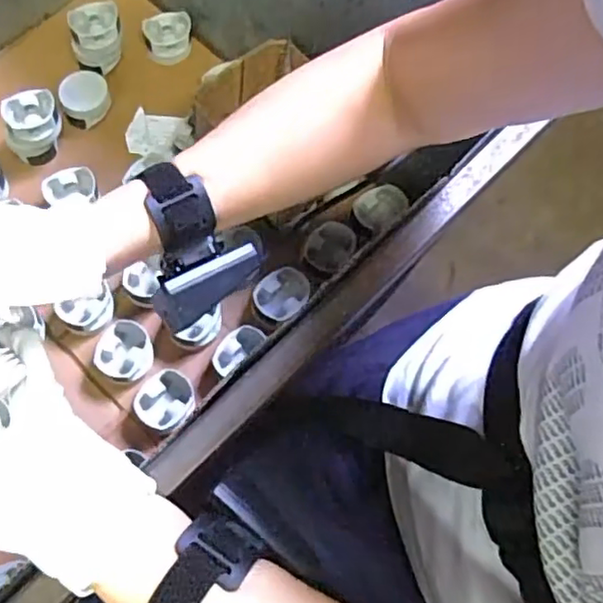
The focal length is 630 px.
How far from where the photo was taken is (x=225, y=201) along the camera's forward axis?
0.369 metres

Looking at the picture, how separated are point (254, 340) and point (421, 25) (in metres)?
0.528

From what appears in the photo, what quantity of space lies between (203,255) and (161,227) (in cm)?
3.8

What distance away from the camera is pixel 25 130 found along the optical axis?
0.824m

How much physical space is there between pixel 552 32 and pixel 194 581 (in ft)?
0.946

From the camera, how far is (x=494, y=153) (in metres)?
0.450

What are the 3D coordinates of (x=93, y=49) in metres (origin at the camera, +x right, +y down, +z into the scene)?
(-0.320, -0.384, 0.895)

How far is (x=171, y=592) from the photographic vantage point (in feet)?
0.964

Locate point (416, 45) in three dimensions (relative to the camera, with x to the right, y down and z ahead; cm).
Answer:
(5.7, -13.7, 34.3)

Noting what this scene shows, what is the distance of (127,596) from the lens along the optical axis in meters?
0.293

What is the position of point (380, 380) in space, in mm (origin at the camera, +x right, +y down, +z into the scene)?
(50, 54, 461)

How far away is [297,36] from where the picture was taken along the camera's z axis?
848 mm

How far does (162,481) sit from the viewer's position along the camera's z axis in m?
0.351

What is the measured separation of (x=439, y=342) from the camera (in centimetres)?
46.0

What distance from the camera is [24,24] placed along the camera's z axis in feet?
3.075
